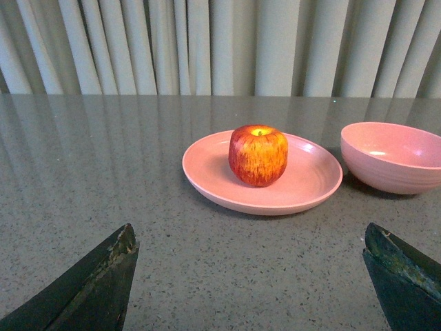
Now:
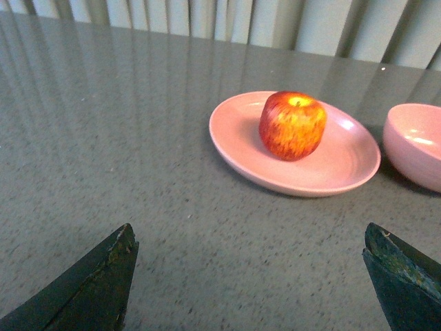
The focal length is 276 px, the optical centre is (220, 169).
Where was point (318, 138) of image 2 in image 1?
[283, 161]
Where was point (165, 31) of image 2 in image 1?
[134, 93]
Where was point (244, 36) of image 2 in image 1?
[208, 89]
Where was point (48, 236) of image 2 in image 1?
[27, 290]
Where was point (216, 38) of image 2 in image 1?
[182, 94]
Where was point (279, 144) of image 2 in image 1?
[249, 171]
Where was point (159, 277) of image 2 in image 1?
[147, 312]
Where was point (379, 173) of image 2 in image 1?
[345, 186]
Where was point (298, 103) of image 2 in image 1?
[260, 132]
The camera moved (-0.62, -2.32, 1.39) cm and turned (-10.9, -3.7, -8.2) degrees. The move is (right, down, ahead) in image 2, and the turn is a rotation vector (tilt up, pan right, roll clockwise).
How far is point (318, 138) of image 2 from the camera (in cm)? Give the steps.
Match in image 1: (283, 161)
Lens distortion: small
With the camera's turn undone = (283, 161) rotated by (10.9, 3.7, 8.2) degrees = (308, 118)
Shift in y = 118 - 138 = -20 px
Pixels from centre = 118 - 169 = -51 px
Depth = (focal length * move down - pixels from centre * move ahead) / shift = (276 * (-2.32) - (-51) * 1.39) / (-20) = (-640.32 - (-70.89)) / (-20) = -569.43 / (-20) = 28.5 cm
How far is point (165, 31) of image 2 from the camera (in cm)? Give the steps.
Match in image 1: (134, 93)
Lens distortion: small
With the camera's turn undone = (134, 93) rotated by (10.9, 3.7, 8.2) degrees = (163, 23)
Shift in y = 23 - 31 = -8 px, too small to triangulate
Depth: about 65.3 cm
